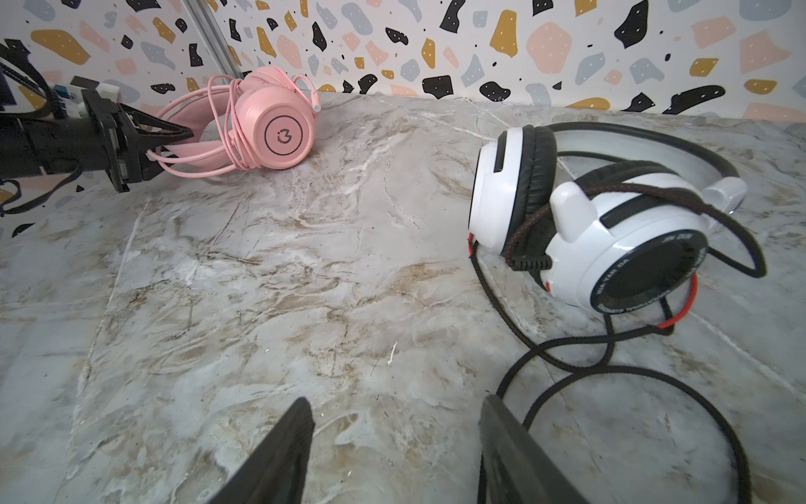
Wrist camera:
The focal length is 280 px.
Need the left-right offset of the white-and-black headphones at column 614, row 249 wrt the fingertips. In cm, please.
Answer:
Right by 12.2 centimetres.
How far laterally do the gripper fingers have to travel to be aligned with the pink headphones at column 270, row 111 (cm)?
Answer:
Left by 15.3 centimetres.
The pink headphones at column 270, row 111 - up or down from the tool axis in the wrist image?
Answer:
Up.
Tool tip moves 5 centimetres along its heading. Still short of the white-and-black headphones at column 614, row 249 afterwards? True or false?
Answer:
True.
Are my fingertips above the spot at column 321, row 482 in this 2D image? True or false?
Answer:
True.
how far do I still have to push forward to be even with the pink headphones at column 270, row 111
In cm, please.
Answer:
Roughly 32.8 centimetres.
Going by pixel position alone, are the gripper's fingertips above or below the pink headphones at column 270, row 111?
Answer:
Below.
